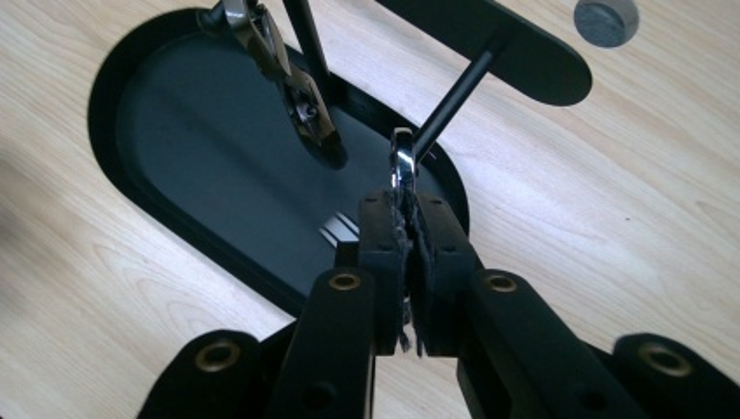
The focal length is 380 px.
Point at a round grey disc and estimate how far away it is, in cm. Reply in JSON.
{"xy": [606, 20], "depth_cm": 29.5}
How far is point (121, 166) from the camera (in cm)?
29.6
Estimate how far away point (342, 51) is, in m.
0.30
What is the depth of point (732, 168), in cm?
27.8
